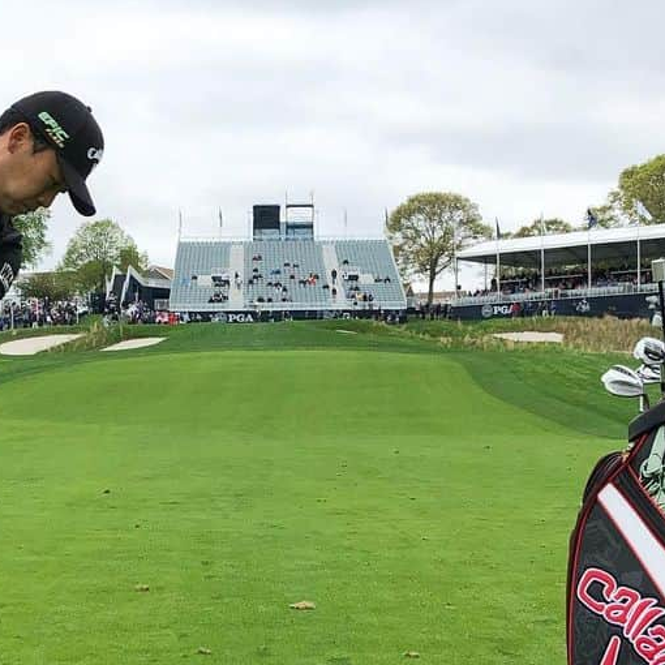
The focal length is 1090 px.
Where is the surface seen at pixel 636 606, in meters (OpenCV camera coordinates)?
(0.89, 0.81, 3.25)

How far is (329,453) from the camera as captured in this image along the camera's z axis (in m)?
15.2

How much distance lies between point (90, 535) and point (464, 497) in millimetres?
4005

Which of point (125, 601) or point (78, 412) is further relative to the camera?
point (78, 412)

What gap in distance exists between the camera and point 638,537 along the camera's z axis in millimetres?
3261

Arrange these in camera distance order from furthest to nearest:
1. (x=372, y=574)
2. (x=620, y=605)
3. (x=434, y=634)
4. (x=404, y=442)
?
(x=404, y=442) → (x=372, y=574) → (x=434, y=634) → (x=620, y=605)

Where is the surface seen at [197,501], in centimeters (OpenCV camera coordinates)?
(-128, 160, 1020)

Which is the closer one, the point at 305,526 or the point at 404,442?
the point at 305,526

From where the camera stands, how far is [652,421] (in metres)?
3.32

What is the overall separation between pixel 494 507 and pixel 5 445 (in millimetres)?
8710

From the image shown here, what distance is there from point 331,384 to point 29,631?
67.5 ft

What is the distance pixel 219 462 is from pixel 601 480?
10.8m

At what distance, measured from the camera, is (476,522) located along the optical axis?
9.03m

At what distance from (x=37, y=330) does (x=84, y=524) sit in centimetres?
4513

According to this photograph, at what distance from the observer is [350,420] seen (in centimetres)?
2086

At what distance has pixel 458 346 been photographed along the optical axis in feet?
135

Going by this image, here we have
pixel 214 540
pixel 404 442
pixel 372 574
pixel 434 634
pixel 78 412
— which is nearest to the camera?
pixel 434 634

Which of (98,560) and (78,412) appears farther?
(78,412)

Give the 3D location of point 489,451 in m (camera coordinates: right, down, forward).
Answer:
(2.19, 1.69, 15.49)

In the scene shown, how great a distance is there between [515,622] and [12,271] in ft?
10.8

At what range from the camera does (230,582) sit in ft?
21.5

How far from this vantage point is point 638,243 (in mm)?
74254

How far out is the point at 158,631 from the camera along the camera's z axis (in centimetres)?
535
